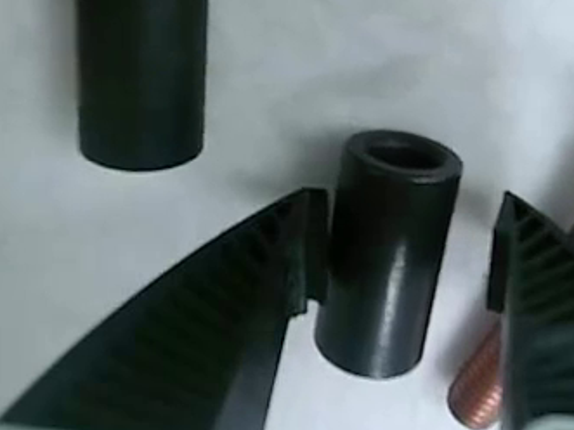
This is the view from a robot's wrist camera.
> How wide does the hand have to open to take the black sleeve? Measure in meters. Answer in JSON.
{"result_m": 0.017}
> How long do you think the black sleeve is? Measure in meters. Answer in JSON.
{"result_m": 0.038}
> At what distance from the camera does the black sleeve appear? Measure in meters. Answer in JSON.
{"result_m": 0.115}
